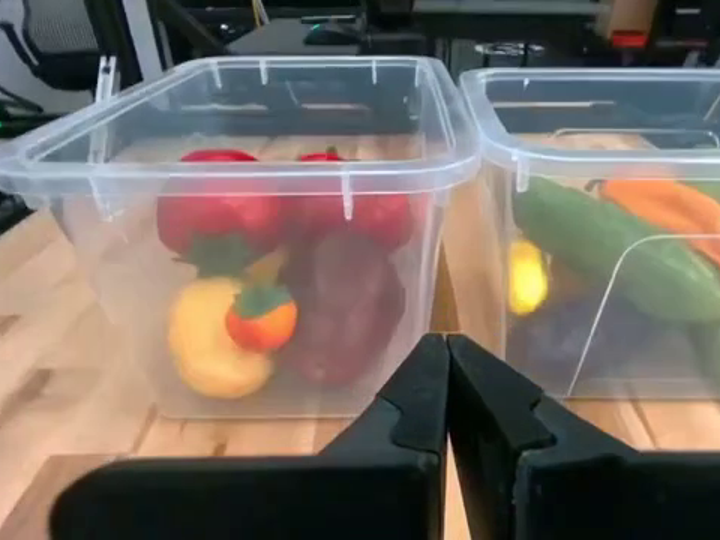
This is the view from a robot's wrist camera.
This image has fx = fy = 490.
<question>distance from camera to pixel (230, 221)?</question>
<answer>0.187 meters</answer>
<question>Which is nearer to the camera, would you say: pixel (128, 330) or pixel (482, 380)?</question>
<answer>Pixel (482, 380)</answer>
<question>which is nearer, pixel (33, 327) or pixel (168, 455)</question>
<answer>Pixel (168, 455)</answer>
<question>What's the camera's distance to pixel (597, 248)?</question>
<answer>0.198 meters</answer>
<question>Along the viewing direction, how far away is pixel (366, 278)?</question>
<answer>0.203 meters</answer>
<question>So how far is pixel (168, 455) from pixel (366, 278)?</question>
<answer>0.143 meters</answer>
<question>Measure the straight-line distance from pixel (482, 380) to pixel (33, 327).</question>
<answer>0.362 meters</answer>
